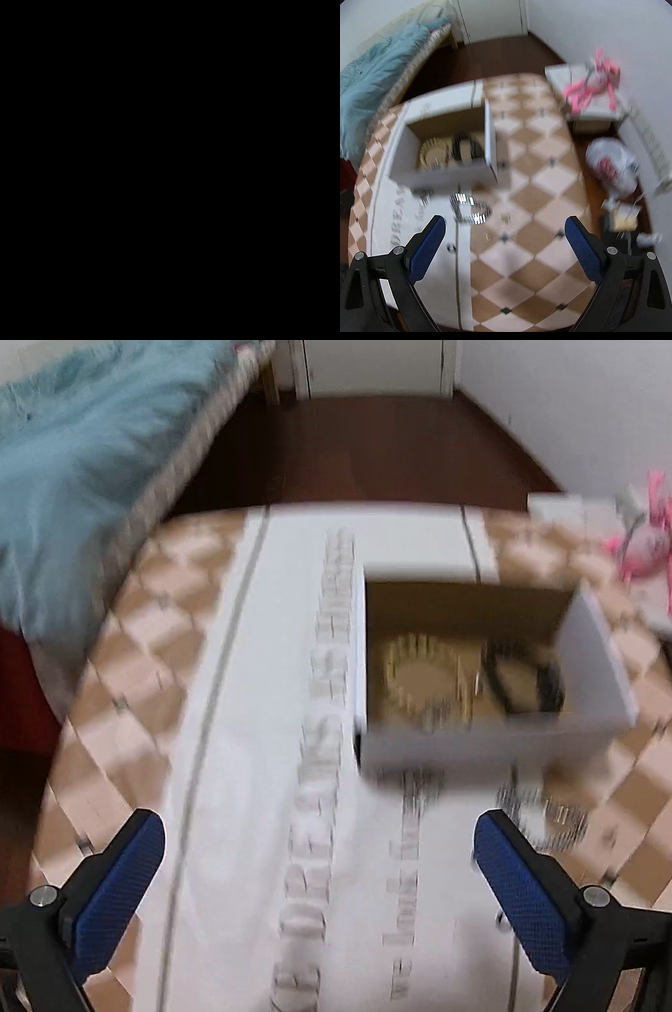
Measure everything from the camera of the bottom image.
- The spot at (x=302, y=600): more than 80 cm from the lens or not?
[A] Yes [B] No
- B
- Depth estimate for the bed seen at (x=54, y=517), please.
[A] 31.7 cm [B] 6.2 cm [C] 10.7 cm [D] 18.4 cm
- A
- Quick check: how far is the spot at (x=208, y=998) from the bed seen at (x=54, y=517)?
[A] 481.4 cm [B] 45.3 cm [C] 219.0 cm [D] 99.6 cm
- B
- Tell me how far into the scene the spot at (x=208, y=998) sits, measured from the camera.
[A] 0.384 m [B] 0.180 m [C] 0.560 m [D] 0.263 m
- B
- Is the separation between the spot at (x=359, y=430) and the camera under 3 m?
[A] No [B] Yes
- B
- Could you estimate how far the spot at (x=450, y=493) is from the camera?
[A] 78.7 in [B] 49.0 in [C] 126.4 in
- B
